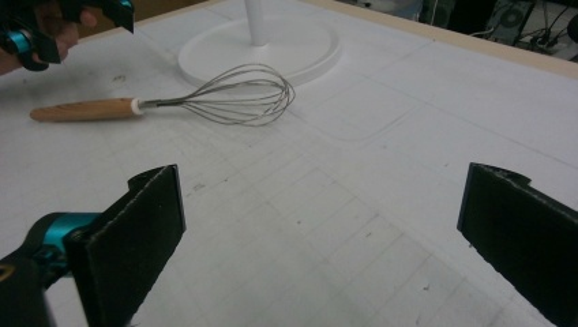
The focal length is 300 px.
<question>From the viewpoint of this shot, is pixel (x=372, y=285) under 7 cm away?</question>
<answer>No.</answer>
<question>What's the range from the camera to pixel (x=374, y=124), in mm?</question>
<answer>261 mm, roughly.</answer>
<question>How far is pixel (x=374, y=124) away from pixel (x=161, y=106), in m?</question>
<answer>Estimated: 0.216 m.</answer>
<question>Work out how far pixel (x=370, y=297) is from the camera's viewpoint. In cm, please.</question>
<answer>Estimated at 15.6 cm.</answer>
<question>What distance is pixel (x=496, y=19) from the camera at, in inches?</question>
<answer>Somewhere near 54.0 in.</answer>
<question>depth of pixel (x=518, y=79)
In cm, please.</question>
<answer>Pixel (x=518, y=79) sits about 29.3 cm away.</answer>
